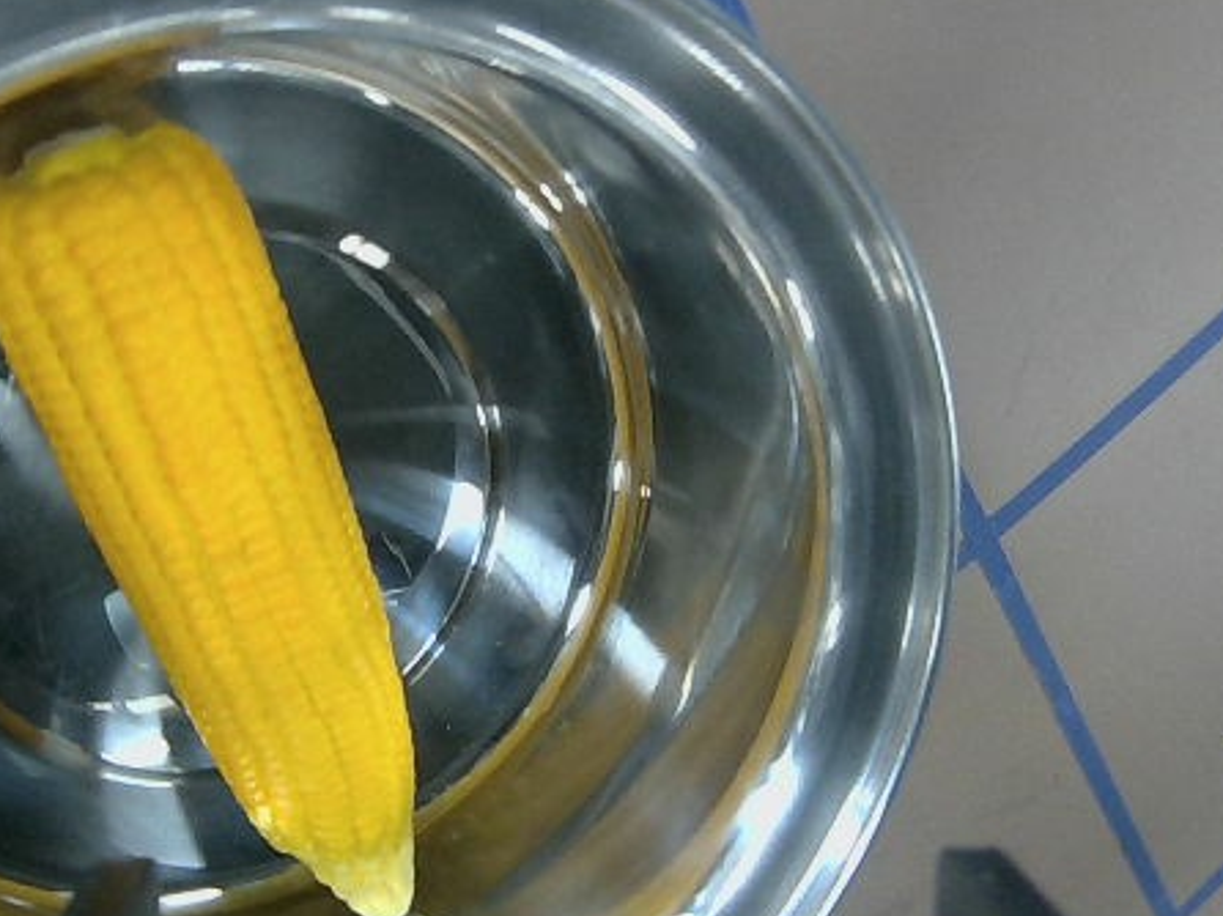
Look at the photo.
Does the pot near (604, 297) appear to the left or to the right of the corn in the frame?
right
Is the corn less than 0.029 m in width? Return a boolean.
false
